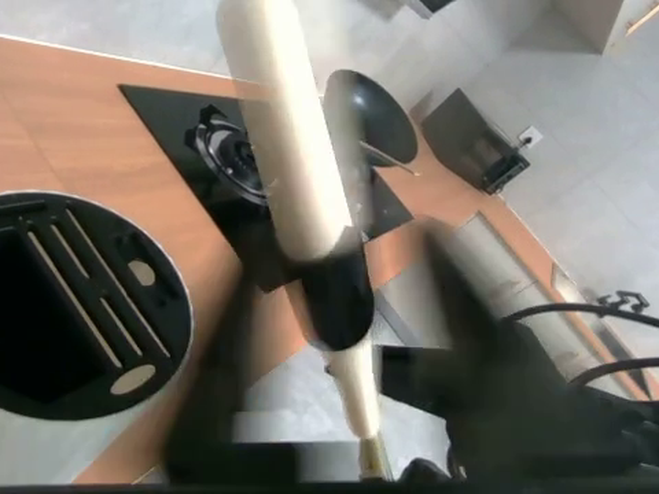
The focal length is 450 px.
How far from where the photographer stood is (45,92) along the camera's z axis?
600 millimetres

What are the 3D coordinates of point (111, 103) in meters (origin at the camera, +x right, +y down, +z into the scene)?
(-0.341, -0.225, 0.689)

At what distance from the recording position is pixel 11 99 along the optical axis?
1.796 feet

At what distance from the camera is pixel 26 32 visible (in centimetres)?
61.8

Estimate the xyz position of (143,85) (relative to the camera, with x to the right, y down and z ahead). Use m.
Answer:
(-0.321, -0.279, 0.762)

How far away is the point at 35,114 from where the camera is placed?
560mm

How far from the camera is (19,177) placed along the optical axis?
0.490 meters

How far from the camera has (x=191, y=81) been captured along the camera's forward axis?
2.765 ft

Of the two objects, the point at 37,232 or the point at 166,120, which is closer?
the point at 37,232

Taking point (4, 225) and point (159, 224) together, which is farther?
point (159, 224)

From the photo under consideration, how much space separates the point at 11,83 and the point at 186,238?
0.999 ft

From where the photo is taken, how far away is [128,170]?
0.625 m

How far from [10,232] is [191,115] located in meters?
0.626

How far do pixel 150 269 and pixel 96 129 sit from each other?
0.461 meters

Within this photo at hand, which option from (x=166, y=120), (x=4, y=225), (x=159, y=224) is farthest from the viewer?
(x=166, y=120)

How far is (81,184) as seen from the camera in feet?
1.796

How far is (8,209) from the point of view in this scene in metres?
0.232

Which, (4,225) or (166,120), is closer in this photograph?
(4,225)

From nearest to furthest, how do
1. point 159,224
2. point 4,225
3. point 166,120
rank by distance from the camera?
point 4,225 → point 159,224 → point 166,120

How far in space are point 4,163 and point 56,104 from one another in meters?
0.154

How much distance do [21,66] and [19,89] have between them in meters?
0.054

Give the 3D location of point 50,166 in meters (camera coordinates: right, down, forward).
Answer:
(-0.341, -0.098, 0.531)

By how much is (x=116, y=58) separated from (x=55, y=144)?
0.276 meters
